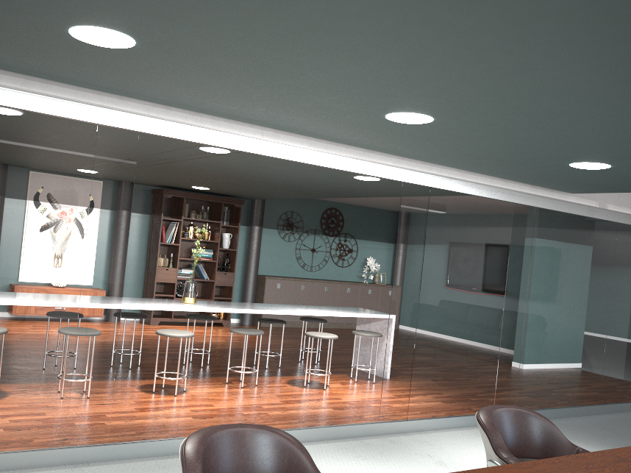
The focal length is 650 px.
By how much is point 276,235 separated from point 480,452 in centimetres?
686

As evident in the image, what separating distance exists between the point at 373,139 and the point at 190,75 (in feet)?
4.89

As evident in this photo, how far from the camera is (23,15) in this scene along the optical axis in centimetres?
231

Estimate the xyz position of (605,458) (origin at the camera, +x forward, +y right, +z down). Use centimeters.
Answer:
(221, 97, 75)

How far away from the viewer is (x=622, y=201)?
6324mm

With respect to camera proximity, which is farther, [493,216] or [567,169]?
[493,216]

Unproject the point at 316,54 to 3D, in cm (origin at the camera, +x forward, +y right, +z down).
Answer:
(245, 0, -68)

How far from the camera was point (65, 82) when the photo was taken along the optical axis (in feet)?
10.8

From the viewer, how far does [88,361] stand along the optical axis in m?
3.58

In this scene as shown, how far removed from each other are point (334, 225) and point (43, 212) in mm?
8541

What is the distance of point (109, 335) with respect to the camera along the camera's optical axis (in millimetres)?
3647

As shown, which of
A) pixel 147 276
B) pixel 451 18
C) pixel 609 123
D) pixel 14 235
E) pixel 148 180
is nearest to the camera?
pixel 451 18

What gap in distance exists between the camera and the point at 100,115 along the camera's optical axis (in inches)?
140

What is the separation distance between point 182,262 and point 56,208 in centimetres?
666

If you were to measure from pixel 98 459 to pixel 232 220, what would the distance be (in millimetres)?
6864

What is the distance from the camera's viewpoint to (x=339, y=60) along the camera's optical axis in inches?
98.4

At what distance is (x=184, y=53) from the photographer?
259 centimetres

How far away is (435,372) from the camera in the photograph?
5118 mm

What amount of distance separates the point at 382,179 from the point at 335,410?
2158 mm

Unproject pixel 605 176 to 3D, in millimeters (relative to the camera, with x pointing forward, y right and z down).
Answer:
(4661, 2039, -423)

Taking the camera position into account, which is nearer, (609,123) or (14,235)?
(609,123)

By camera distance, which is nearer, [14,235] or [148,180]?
[14,235]

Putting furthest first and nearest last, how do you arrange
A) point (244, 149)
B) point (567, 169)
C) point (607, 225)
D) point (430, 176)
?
point (607, 225), point (430, 176), point (567, 169), point (244, 149)
